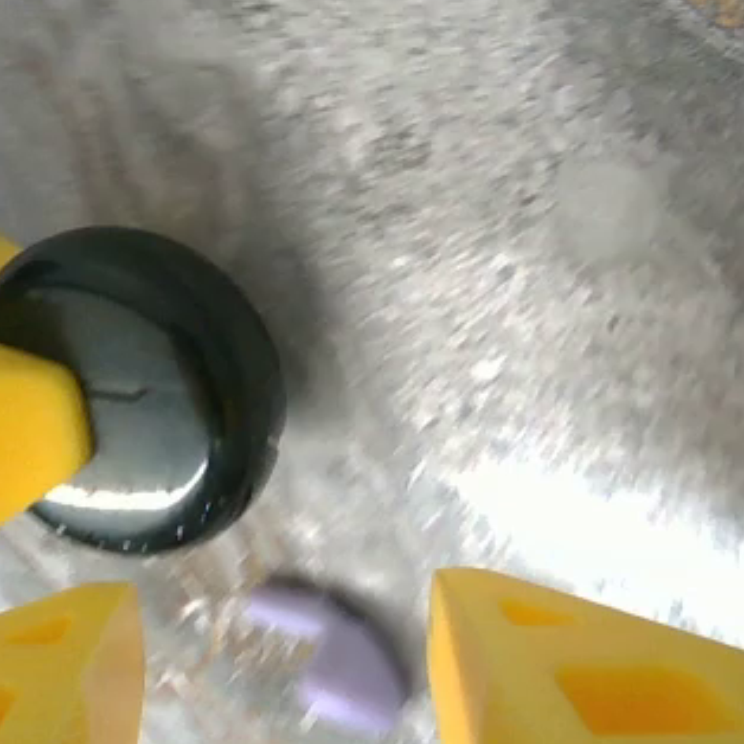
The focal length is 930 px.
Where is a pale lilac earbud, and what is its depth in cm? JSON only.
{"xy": [323, 652], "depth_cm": 14.0}
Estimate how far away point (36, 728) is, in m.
0.064
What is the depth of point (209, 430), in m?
0.122
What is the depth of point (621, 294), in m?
0.102
